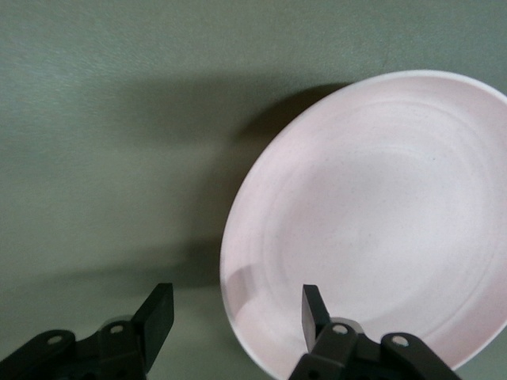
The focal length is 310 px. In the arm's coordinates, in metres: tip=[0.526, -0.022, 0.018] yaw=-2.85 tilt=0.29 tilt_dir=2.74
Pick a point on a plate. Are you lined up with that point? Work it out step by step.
Plate: at (374, 202)
Where the gripper would land: (236, 309)
Offset right in the image ≈ 0.085 m
Offset up in the image ≈ 0.050 m
Image right, in the arm's axes = (cos(yaw), sin(yaw)) = (cos(-2.85), sin(-2.85)) = (-0.958, -0.287)
Image up, in the arm's axes = (-sin(yaw), cos(yaw)) = (0.287, -0.958)
Move = offset right · image right + offset up · image up = 0.085 · (-0.958, -0.287) + 0.050 · (0.287, -0.958) = (-0.067, -0.072) m
Goal = tip + move = (0.526, -0.022) + (-0.067, -0.072) = (0.459, -0.094) m
Length of the move = √((-0.067)² + (-0.072)²) = 0.098 m
Lined up (within 0.02 m)? 0.098 ≥ 0.02, so no
